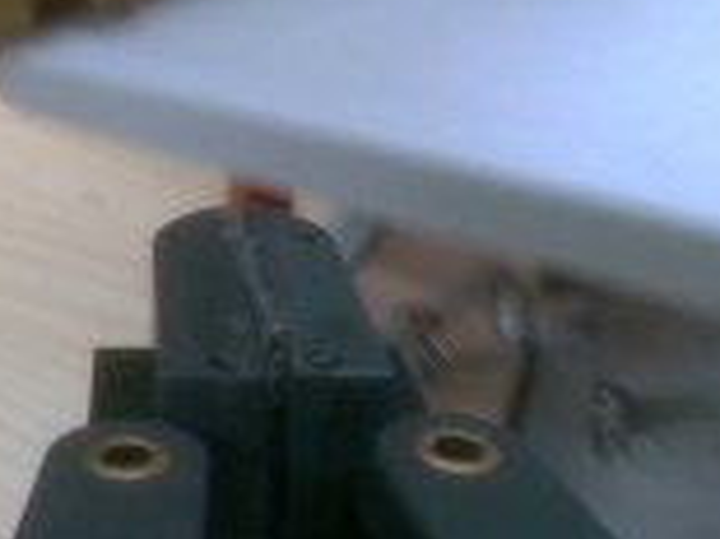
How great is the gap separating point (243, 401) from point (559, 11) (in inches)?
3.26

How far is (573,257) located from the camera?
110 mm

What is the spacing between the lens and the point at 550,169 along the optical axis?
0.341 feet

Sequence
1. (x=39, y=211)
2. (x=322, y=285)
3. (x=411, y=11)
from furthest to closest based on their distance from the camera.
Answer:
(x=39, y=211), (x=411, y=11), (x=322, y=285)

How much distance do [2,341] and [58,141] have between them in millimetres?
102

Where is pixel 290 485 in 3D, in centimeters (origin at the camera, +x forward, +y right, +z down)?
(7.9, -0.6, 1.6)

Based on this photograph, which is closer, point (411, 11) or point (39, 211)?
point (411, 11)

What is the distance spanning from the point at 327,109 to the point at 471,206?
0.058ft

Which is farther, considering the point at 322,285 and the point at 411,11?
the point at 411,11

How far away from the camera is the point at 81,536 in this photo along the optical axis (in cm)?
6.0

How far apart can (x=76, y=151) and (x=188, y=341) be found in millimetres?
330

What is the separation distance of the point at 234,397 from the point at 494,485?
0.019 m

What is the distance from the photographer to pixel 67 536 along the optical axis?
6.0cm

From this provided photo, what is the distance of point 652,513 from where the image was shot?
272 millimetres

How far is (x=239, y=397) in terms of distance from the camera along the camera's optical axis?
0.252 ft

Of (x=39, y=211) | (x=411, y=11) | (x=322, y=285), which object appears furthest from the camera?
(x=39, y=211)

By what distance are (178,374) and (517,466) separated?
2.5cm

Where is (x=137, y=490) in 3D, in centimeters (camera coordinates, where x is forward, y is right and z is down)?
(6.5, -1.5, 1.4)

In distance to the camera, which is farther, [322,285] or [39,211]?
[39,211]

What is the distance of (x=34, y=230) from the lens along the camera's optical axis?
36.1 cm

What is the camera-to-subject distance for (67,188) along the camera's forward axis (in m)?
0.375

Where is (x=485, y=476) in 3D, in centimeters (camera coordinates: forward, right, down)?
(7.3, 0.8, 1.4)

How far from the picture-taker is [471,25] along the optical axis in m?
0.137
